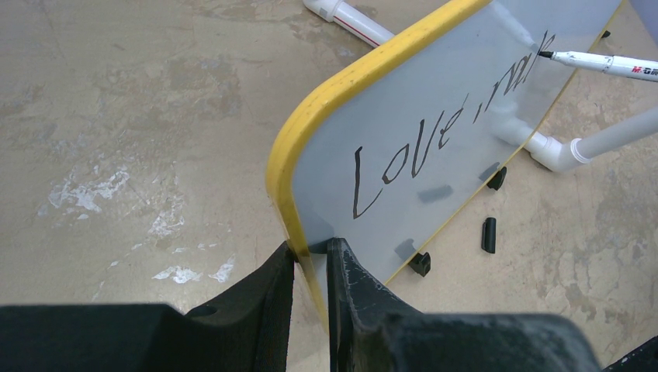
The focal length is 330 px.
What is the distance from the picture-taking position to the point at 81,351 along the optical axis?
3.1 cm

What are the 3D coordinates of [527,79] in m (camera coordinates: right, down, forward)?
(0.123, -0.070, 0.210)

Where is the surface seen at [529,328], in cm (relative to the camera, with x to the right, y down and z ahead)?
(2.0, 1.4, 3.3)

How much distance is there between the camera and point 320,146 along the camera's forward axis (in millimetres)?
92

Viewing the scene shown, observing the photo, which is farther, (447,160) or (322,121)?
(447,160)

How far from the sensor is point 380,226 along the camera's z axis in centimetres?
18.3

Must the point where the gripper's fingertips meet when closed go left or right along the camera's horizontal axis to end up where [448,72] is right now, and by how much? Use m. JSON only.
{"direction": "right", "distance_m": 0.049}

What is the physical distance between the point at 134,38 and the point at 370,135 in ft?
1.23

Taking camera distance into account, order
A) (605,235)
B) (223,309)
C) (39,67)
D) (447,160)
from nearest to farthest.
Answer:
(223,309) < (447,160) < (39,67) < (605,235)

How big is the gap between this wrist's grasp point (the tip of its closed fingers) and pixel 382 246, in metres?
0.08

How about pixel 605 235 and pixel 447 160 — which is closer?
pixel 447 160

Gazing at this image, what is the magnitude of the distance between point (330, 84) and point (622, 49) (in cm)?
70.8

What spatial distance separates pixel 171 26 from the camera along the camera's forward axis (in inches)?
14.84

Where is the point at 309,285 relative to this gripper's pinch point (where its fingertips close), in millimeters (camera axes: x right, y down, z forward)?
(-4, 21, 8)

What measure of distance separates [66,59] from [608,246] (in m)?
0.68

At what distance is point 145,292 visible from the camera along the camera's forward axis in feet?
0.98

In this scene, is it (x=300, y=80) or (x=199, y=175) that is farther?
(x=300, y=80)

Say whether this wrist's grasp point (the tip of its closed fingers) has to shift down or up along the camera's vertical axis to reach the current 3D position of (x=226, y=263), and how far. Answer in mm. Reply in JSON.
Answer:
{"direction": "down", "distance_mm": 47}

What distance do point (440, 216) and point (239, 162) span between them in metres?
0.21

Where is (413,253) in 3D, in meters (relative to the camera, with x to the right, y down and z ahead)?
(0.080, 0.065, 0.336)

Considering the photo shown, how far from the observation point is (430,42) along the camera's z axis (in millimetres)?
97

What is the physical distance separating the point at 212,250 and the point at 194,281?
0.106ft

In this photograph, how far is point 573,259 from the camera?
0.41m

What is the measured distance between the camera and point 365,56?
8.7 cm

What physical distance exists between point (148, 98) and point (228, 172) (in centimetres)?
11.5

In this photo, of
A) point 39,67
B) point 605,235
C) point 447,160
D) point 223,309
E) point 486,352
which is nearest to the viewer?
point 486,352

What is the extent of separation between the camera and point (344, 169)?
109mm
